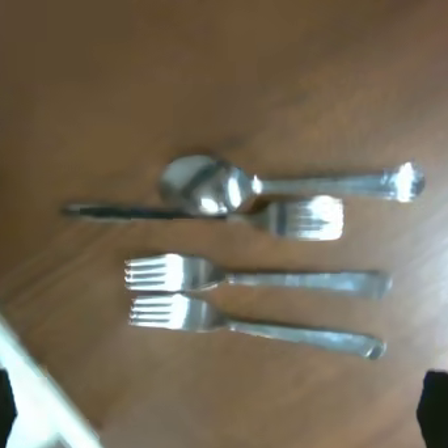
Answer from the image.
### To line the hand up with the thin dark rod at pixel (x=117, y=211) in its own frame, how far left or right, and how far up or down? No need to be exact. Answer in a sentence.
Aligning the claw with the thin dark rod at pixel (x=117, y=211) in the gripper frame takes 0.07 m left and 0.05 m down.

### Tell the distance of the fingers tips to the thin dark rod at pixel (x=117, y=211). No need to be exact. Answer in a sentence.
Distance from the claw tips to the thin dark rod at pixel (x=117, y=211) is estimated at 0.24 m.

